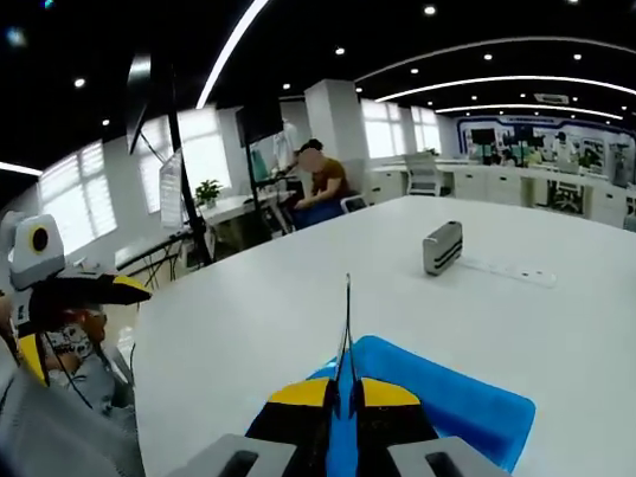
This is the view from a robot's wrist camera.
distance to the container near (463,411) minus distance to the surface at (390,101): -5.13 m.
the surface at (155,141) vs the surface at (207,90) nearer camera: The surface at (207,90).
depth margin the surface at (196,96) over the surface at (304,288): 2.90 m.
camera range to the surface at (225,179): 4.20 m.
